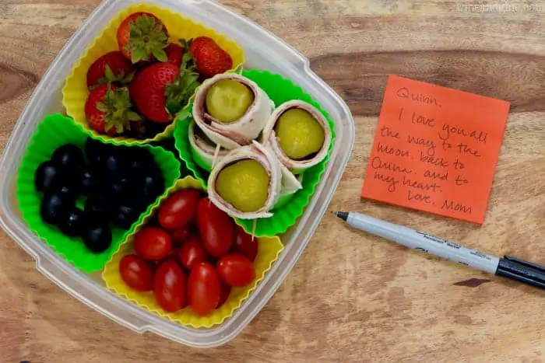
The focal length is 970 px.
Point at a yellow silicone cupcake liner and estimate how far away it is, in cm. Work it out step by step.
Position in the image: (186, 313)
Opposite edges: (102, 276), (272, 265)
Size in pixels = √((272 - 102)² + (276 - 265)²) = 170 px
Real size ≈ 9.7 cm
Depth = focal length · real size / size in pixels = 970 · 9.7 / 170 = 55.3 cm
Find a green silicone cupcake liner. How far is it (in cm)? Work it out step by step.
Position in the image: (310, 175)
Opposite edges: (257, 69), (277, 234)
Size in pixels = √((277 - 257)² + (234 - 69)²) = 166 px
Real size ≈ 9.5 cm
Depth = focal length · real size / size in pixels = 970 · 9.5 / 166 = 55.5 cm
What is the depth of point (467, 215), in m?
0.576
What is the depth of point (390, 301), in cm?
57.0
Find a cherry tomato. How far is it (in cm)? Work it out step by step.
Position in the image: (214, 228)
Opposite edges: (204, 198), (223, 254)
Size in pixels = √((223 - 204)² + (254 - 198)²) = 59 px
Real size ≈ 3.3 cm
Depth = focal length · real size / size in pixels = 970 · 3.3 / 59 = 54.3 cm
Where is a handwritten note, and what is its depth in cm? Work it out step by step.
Position in the image: (436, 148)
Opposite edges: (417, 207), (455, 89)
Size in pixels = √((455 - 417)² + (207 - 89)²) = 124 px
Real size ≈ 7.5 cm
Depth = focal length · real size / size in pixels = 970 · 7.5 / 124 = 58.7 cm
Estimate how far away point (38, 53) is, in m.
0.579
